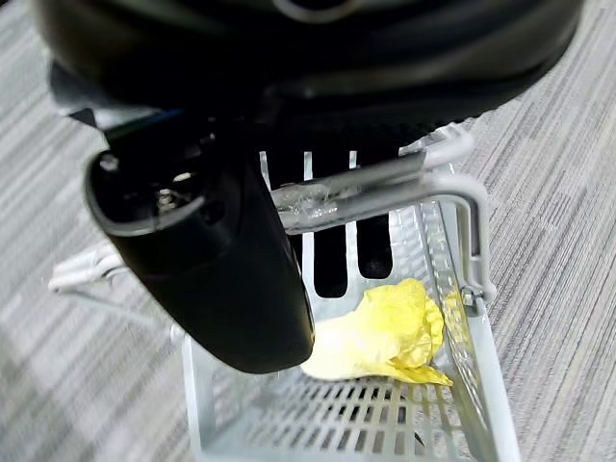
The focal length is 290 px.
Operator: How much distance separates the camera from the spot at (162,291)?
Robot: approximately 6.2 centimetres
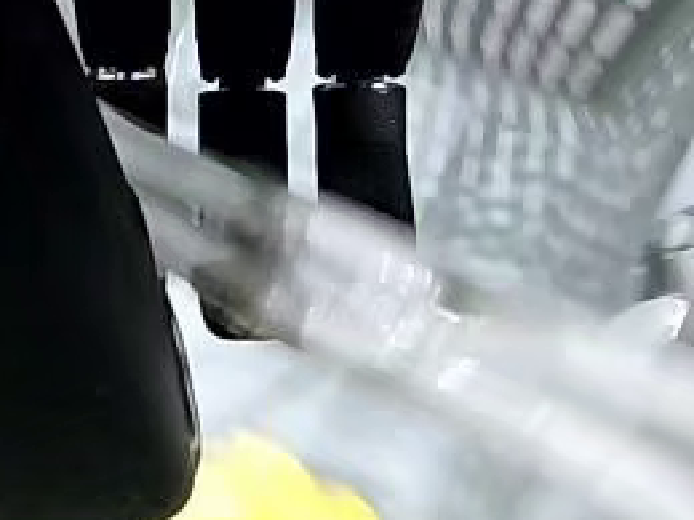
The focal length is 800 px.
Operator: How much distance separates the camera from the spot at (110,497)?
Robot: approximately 8.7 centimetres
